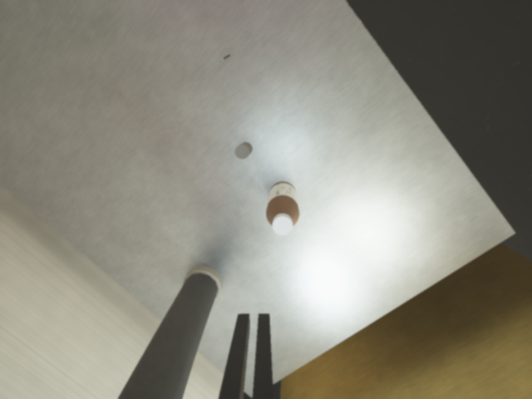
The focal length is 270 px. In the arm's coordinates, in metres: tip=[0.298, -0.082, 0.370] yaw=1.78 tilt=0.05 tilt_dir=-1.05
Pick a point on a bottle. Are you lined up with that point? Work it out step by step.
Bottle: at (283, 208)
Where the gripper would land: (274, 177)
Gap right in the image ≈ 0.016 m
Gap up in the image ≈ -0.019 m
Image right, in the arm's axes = (cos(yaw), sin(yaw)) = (cos(1.78), sin(1.78)) = (-0.208, 0.978)
Image up, in the arm's axes = (-sin(yaw), cos(yaw)) = (-0.978, -0.208)
Move = gap right * image right + gap up * image up = 0.016 * (-0.208, 0.978) + (-0.019) * (-0.978, -0.208) = (0.015, 0.020) m
Goal = tip + move = (0.298, -0.082) + (0.015, 0.020) = (0.313, -0.062) m
Distance to move = sqrt(0.015^2 + 0.020^2) = 0.025 m
Lined up (within 0.02 m)? 0.025 >= 0.02, so no
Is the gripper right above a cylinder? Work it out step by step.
Cylinder: at (243, 150)
Where the gripper would land: (274, 177)
Gap right in the image ≈ -0.052 m
Gap up in the image ≈ 0.061 m
Image right, in the arm's axes = (cos(yaw), sin(yaw)) = (cos(1.78), sin(1.78)) = (-0.208, 0.978)
Image up, in the arm's axes = (-sin(yaw), cos(yaw)) = (-0.978, -0.208)
Move = gap right * image right + gap up * image up = -0.052 * (-0.208, 0.978) + 0.061 * (-0.978, -0.208) = (-0.049, -0.064) m
Goal = tip + move = (0.298, -0.082) + (-0.049, -0.064) = (0.249, -0.146) m
Distance to move = sqrt((-0.049)^2 + (-0.064)^2) = 0.081 m
Lined up (within 0.02 m)? 0.081 >= 0.02, so no
